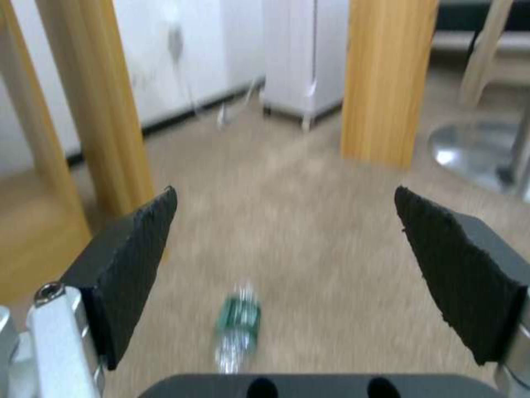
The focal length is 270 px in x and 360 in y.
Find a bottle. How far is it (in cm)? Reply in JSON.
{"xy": [237, 325], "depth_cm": 43.8}
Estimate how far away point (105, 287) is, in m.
0.07
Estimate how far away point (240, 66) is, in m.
1.58
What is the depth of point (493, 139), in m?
0.93
